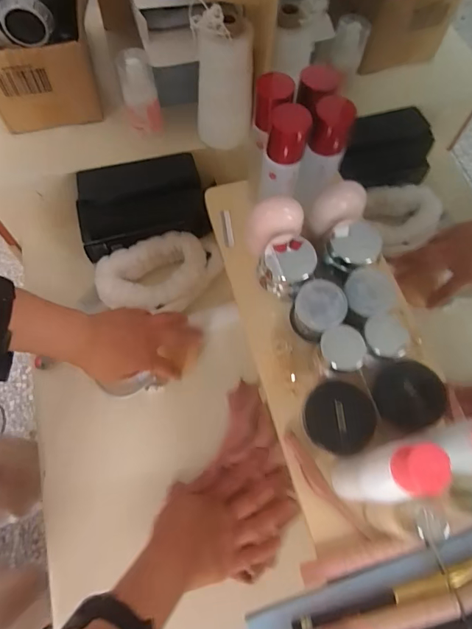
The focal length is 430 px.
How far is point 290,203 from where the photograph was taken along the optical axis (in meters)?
0.460

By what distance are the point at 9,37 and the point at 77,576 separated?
0.612m

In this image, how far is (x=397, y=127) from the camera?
0.617m

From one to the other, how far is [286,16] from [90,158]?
1.049 feet

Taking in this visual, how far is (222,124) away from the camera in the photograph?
572 millimetres

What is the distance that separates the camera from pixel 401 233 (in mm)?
643

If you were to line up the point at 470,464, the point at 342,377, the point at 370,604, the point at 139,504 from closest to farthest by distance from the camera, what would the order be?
the point at 470,464 → the point at 370,604 → the point at 342,377 → the point at 139,504

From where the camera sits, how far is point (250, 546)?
1.683ft

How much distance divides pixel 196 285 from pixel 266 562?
34.2 cm

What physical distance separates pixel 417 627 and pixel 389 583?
0.034m

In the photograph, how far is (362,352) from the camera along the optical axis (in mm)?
432

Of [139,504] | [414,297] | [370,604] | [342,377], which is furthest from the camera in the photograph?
[414,297]

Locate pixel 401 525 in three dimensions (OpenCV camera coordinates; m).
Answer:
(0.140, 0.175, 0.387)

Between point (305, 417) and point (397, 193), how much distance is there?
0.404 meters

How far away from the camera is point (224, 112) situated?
55.8cm

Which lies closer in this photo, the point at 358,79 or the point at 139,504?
the point at 139,504

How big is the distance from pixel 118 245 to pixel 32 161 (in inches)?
6.53

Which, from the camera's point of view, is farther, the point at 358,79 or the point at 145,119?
the point at 358,79

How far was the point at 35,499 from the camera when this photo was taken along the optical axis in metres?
0.831

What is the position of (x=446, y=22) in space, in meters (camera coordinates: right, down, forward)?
(0.321, -0.445, 0.616)

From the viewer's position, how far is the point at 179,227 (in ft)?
2.050

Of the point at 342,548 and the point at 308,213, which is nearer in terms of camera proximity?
the point at 342,548

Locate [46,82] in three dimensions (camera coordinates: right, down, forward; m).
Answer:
(-0.242, -0.296, 0.526)
